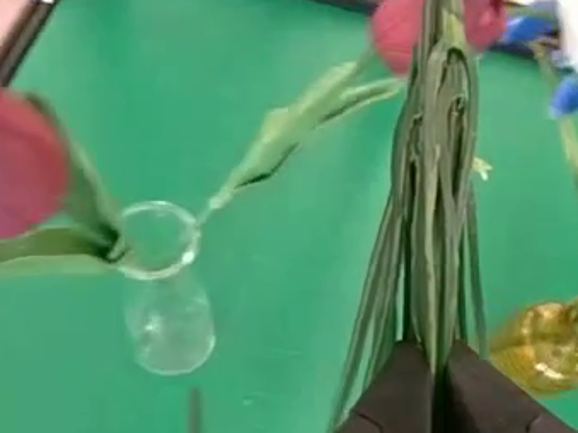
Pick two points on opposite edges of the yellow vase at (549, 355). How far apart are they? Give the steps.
Physical size ≈ 6.0 cm
Edge pixels: (527, 308), (565, 390)
Apparent size = √((565 - 527)² + (390 - 308)²) = 90 px
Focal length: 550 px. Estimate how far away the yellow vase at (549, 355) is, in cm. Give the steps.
Distance from the camera = focal length · physical size / apparent size = 550 · 6.0 / 90 = 36.7 cm
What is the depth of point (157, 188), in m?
0.456
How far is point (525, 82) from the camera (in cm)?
61.9
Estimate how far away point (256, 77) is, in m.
0.532
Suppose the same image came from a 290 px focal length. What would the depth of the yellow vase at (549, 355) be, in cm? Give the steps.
Distance from the camera = focal length · physical size / apparent size = 290 · 6.0 / 90 = 19.3 cm
